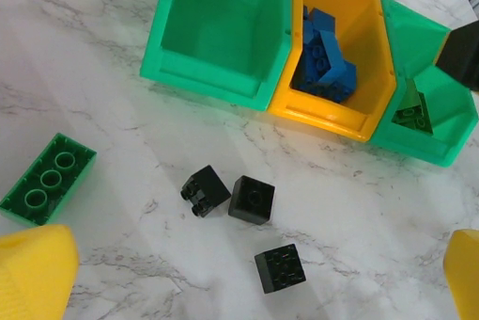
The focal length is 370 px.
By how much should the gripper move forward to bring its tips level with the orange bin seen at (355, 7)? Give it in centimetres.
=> 40.0 centimetres.
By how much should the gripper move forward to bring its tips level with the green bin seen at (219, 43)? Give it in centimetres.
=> 32.9 centimetres.
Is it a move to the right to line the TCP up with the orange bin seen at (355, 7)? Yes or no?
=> Yes.
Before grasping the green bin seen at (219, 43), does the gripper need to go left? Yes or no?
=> Yes.
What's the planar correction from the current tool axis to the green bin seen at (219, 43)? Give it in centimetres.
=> Left by 4.8 centimetres, down by 4.2 centimetres.
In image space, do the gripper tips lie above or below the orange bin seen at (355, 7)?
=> Below.
